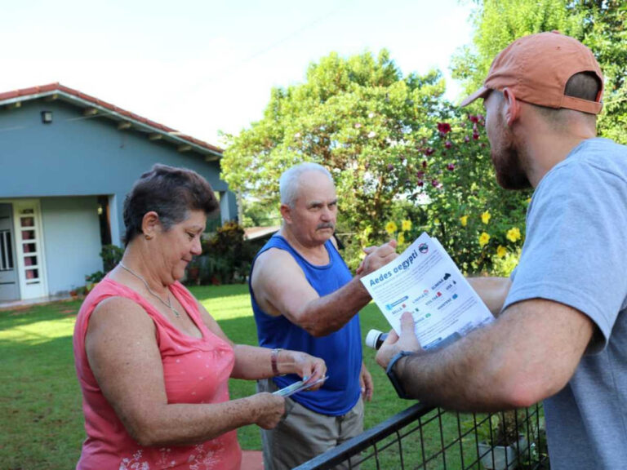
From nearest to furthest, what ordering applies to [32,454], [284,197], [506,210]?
[284,197], [32,454], [506,210]

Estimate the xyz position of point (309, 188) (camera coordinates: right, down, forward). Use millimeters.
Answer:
(-19, -239, 3121)

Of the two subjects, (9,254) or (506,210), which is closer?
(506,210)

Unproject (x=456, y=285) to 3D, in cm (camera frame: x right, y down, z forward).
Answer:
(35, 12, 147)

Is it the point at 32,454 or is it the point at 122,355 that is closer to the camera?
the point at 122,355

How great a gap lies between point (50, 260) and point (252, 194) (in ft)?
21.9

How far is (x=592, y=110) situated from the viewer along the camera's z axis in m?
1.34

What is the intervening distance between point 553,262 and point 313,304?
157 cm

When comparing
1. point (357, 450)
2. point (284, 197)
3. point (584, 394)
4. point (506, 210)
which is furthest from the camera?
point (506, 210)

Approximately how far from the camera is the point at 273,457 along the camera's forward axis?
2916 mm

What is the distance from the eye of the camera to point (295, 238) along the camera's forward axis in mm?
3104

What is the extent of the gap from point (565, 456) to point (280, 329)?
1.80m

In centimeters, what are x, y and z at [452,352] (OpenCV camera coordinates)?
(26, 22, 115)

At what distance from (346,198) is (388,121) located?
2.67 meters

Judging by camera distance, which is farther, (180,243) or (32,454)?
(32,454)

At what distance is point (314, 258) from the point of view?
3.12 metres

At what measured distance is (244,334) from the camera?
9008mm

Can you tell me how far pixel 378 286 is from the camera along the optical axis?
160 cm

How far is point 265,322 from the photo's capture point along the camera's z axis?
301 cm

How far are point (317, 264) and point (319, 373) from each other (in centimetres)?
72

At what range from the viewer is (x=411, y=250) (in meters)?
1.61

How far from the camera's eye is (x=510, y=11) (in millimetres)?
12789

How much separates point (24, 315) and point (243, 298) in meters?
4.95
